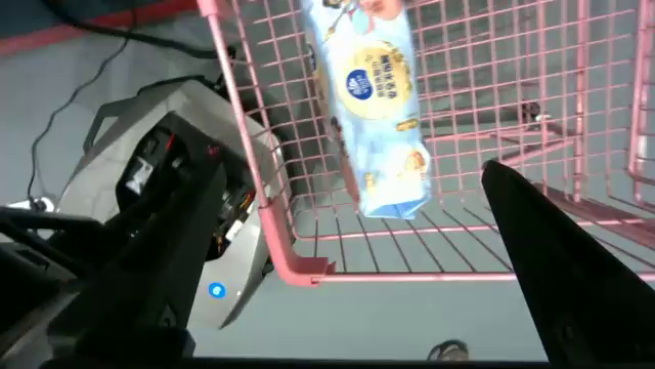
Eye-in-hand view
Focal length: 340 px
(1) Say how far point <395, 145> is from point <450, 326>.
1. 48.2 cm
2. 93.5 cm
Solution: 2. 93.5 cm
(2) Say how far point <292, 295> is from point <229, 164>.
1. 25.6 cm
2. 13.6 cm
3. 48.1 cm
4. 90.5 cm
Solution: 3. 48.1 cm
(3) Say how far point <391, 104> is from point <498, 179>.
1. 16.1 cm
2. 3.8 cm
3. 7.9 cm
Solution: 1. 16.1 cm
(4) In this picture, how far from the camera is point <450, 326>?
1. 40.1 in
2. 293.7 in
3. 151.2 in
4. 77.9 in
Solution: 1. 40.1 in
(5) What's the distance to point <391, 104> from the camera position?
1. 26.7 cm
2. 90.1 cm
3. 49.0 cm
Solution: 1. 26.7 cm
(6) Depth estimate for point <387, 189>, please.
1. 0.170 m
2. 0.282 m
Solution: 2. 0.282 m
